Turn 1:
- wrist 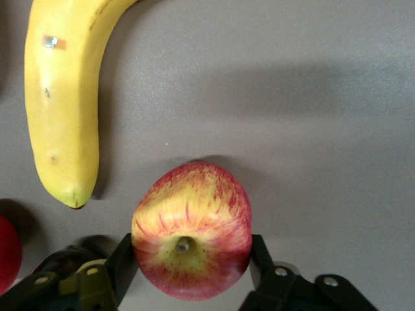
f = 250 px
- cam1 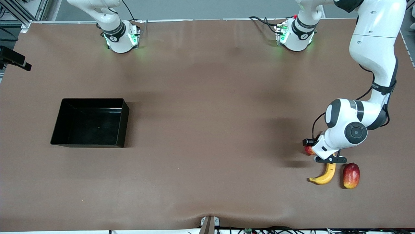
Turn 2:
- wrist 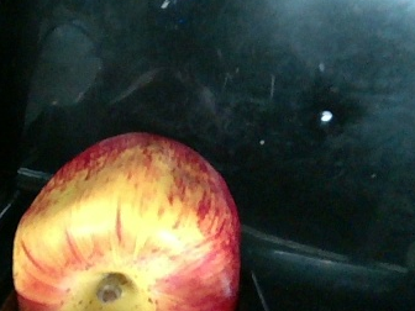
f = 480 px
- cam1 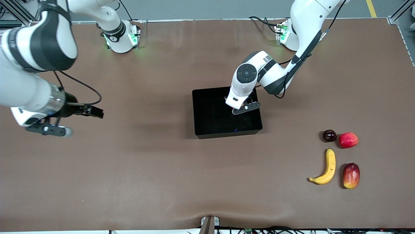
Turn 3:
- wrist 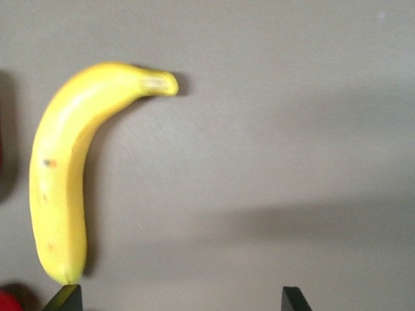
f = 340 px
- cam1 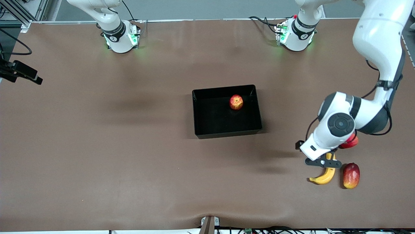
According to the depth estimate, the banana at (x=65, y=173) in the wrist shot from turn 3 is 25.1 cm from the camera.
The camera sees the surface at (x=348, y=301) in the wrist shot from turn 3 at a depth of 24.8 cm.
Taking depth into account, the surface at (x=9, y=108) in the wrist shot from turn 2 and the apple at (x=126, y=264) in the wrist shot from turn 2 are 11.0 cm apart.
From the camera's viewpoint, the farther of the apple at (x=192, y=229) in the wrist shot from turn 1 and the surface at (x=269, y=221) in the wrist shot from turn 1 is the surface at (x=269, y=221) in the wrist shot from turn 1.
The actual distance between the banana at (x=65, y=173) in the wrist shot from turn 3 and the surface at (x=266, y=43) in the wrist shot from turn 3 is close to 17.5 cm.
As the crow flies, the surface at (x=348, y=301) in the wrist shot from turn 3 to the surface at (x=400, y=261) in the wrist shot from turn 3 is 4.9 cm.
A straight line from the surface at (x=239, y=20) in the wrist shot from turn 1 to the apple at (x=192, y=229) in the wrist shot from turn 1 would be 12.7 cm long.
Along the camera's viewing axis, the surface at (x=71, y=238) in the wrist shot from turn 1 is 20.6 cm out.
